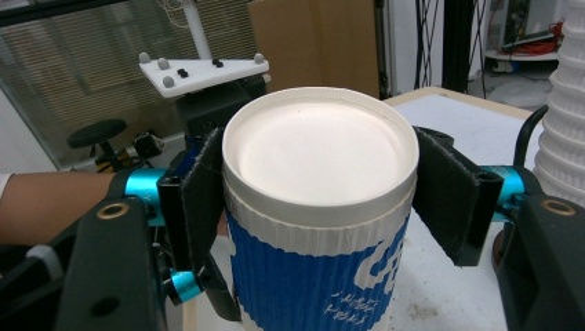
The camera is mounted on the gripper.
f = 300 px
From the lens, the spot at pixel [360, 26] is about 186.1 centimetres away.
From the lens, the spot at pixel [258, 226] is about 8.0 centimetres away.
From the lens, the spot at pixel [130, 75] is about 175.9 centimetres away.
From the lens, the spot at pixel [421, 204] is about 9.6 centimetres away.
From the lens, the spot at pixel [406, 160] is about 8.8 centimetres away.
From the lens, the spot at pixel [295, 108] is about 10.7 centimetres away.
